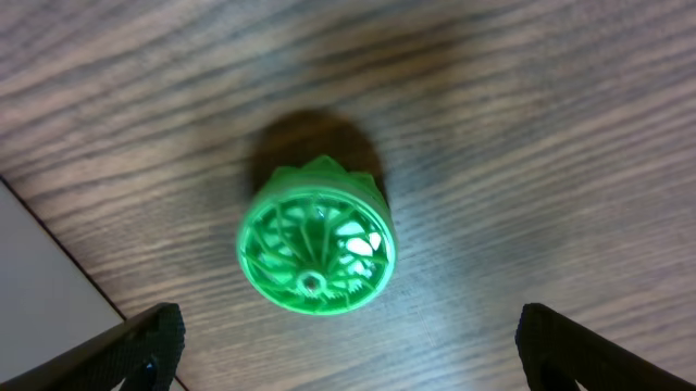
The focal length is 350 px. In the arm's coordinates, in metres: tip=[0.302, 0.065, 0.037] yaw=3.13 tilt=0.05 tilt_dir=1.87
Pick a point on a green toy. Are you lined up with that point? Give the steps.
Green toy: at (318, 237)
Going straight down, the gripper lands at: (343, 284)
Offset right in the picture ≈ -0.007 m
Offset up in the picture ≈ 0.014 m
Picture right, in the arm's axes = (cos(yaw), sin(yaw)) = (cos(3.13), sin(3.13)) = (-1.000, 0.012)
Picture up, in the arm's axes = (-sin(yaw), cos(yaw)) = (-0.012, -1.000)
Move = offset right * picture right + offset up * picture up = -0.007 * (-1.000, 0.012) + 0.014 * (-0.012, -1.000) = (0.007, -0.014) m
New position = tip + move = (0.302, 0.065) + (0.007, -0.014) = (0.309, 0.051) m
Distance to move = sqrt(0.007^2 + (-0.014)^2) = 0.016 m
Lined up (within 0.02 m)? 0.016 < 0.02, so yes
